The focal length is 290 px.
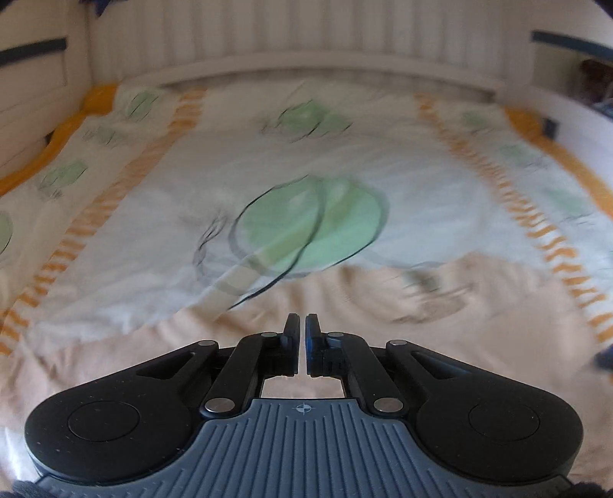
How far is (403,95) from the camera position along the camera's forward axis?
0.889 m

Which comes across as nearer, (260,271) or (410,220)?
(260,271)

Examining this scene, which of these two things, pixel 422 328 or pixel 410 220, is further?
pixel 410 220

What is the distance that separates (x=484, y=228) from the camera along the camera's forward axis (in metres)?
0.388

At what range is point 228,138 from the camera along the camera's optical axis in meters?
0.718

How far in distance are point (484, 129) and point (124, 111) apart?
52.56 inches

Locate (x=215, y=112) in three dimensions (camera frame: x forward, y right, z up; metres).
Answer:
(0.826, -0.292, 0.475)

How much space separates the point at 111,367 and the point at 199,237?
0.749 ft

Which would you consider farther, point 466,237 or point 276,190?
point 276,190

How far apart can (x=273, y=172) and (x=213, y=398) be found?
0.538 metres

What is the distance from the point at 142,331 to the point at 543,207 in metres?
0.755

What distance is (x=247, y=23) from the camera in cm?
80.1

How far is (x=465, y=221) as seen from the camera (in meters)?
0.401

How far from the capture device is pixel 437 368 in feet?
0.254

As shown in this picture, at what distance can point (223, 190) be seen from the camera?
1.663 ft

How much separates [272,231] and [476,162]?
57.3 centimetres

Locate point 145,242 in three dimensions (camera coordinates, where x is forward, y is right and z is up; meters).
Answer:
(0.392, -0.244, 0.022)

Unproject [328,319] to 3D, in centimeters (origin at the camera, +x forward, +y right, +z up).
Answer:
(28.1, 2.5, -6.3)

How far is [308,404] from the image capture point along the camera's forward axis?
2.41 inches

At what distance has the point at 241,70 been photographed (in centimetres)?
88.3

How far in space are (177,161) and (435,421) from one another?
2.332 feet

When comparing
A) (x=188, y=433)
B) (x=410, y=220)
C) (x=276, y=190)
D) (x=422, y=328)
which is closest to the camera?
(x=188, y=433)

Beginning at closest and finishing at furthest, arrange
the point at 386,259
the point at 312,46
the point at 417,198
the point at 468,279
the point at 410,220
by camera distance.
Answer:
the point at 468,279 → the point at 386,259 → the point at 410,220 → the point at 417,198 → the point at 312,46
